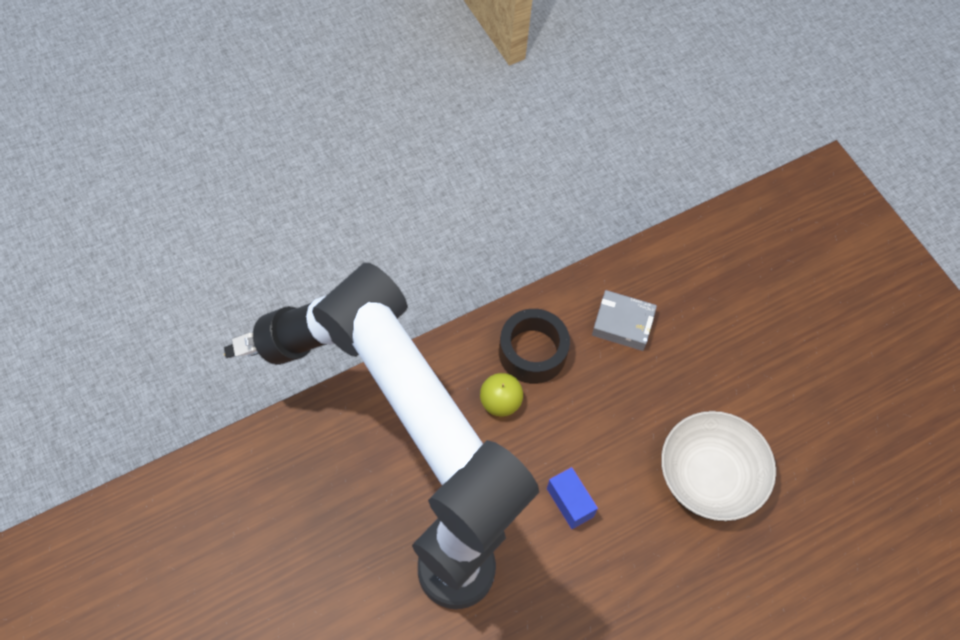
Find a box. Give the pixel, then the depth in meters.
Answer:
(624, 320), 1.793 meters

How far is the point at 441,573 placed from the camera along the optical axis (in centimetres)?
148.0

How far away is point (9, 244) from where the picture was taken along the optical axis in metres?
2.871

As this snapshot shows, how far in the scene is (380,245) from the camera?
2.915 meters

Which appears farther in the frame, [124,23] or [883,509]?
[124,23]

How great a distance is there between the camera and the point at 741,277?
6.134ft

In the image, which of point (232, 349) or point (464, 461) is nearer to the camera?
point (464, 461)

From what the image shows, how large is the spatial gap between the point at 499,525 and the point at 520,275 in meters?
1.698

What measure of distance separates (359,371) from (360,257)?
3.814 ft

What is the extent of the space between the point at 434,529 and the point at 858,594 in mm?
638

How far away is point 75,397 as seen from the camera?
2694mm

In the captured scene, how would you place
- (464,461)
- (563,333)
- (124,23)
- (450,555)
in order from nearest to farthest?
(464,461)
(450,555)
(563,333)
(124,23)

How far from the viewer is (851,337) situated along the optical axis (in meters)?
1.828

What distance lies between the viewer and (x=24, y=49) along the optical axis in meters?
3.147

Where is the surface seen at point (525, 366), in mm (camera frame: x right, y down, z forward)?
(69, 70, 1728)

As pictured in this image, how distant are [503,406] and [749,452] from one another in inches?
14.82

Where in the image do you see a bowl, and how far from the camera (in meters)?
[718, 465], 1.717 meters

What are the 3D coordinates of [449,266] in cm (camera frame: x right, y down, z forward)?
(-7.7, -13.6, 289.6)

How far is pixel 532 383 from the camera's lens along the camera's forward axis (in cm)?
176.6
